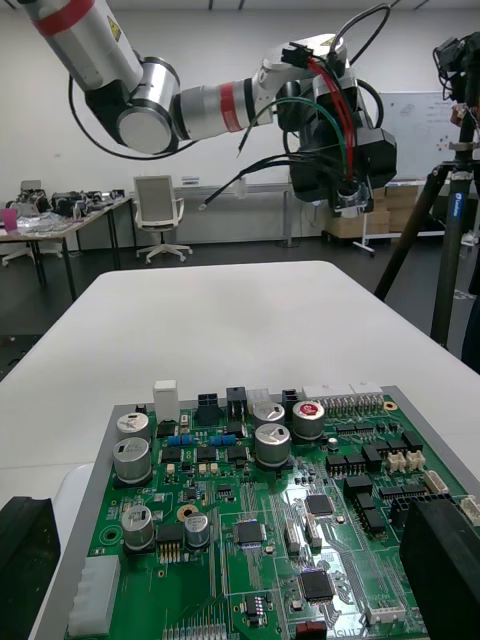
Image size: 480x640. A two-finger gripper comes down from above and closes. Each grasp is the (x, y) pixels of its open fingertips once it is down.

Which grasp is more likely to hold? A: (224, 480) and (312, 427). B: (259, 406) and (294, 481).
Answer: B

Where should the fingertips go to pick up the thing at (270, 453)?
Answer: [[228, 406], [328, 483]]

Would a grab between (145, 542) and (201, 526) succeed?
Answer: No

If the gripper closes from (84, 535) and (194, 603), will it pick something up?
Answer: No

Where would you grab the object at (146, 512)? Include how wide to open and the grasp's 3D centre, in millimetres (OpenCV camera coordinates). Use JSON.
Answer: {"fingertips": [[140, 612], [175, 481]], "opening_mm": 60, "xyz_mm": [-30, 89, 162]}

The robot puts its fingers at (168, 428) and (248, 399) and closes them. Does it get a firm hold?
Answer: No

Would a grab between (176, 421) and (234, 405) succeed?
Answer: No

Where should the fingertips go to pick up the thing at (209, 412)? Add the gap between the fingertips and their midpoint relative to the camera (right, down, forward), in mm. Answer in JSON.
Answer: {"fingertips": [[206, 443], [209, 389]], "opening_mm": 54, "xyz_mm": [-16, 56, 239]}

